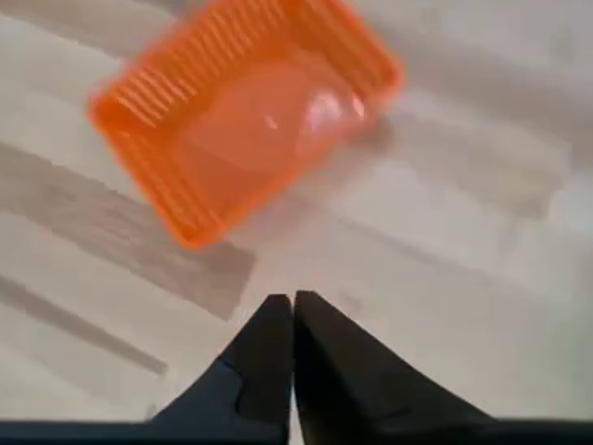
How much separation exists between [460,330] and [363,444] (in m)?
0.282

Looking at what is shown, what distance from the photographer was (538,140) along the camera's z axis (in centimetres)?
33.4

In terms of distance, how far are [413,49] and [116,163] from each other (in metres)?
0.216

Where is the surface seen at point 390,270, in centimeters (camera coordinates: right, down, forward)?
(5.8, 3.0, 33.5)

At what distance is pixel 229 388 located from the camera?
6.3cm

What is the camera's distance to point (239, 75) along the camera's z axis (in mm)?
352

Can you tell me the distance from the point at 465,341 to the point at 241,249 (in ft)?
0.492

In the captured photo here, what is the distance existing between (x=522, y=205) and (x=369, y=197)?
91mm

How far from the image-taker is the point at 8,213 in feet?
1.197

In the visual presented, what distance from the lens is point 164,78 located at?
1.050 feet

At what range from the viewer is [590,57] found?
0.337 meters

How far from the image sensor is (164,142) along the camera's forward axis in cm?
35.4

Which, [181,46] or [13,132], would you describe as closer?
[181,46]

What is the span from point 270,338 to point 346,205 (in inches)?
10.45

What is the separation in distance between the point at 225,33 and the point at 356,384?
0.294 m

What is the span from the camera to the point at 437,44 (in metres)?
0.347

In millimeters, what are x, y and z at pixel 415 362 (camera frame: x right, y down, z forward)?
(71, 86, 327)

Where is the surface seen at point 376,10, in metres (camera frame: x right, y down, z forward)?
(0.052, -0.141, 0.353)

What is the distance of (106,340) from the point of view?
0.348 metres
